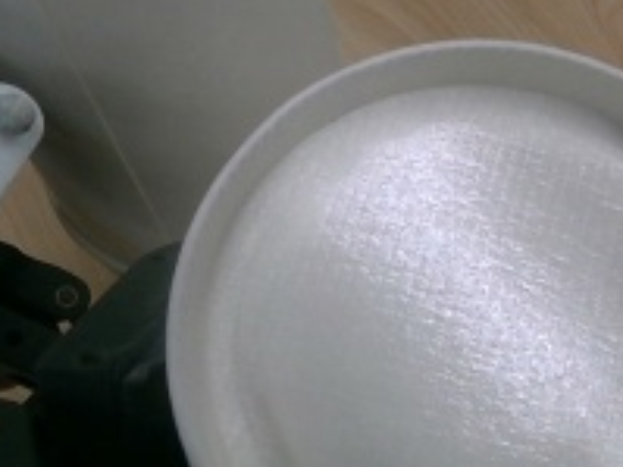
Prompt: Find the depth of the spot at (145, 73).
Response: ~11.2 centimetres.

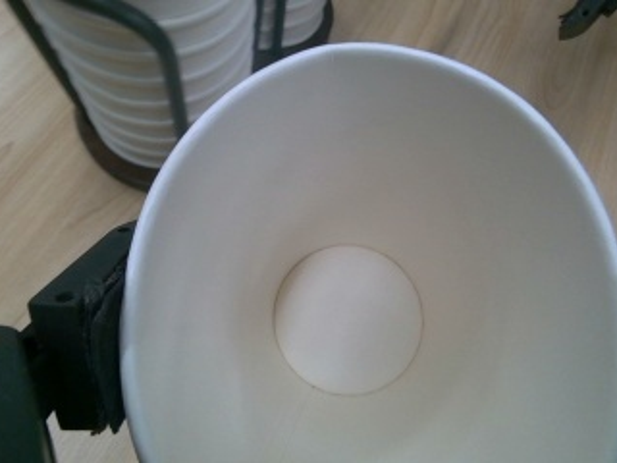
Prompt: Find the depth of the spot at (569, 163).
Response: ~7.1 centimetres.

